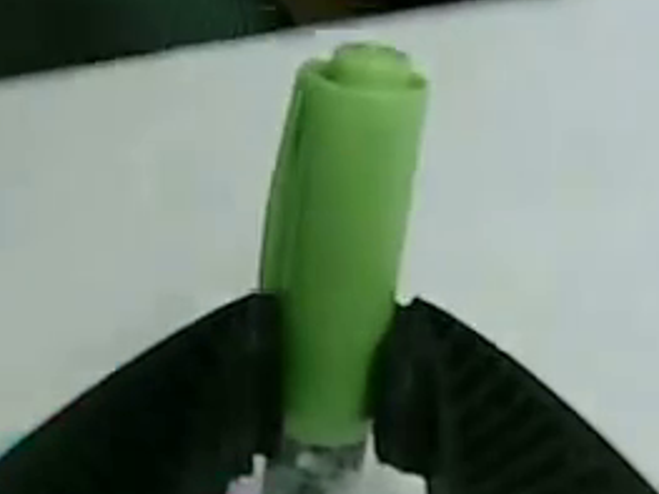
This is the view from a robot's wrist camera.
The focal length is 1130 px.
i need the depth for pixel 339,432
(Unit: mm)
136

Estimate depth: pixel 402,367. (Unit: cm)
12.7

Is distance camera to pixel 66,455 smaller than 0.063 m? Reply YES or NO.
NO

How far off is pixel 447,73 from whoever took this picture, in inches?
19.0

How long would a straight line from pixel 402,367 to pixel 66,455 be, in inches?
1.5

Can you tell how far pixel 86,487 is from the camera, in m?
0.101

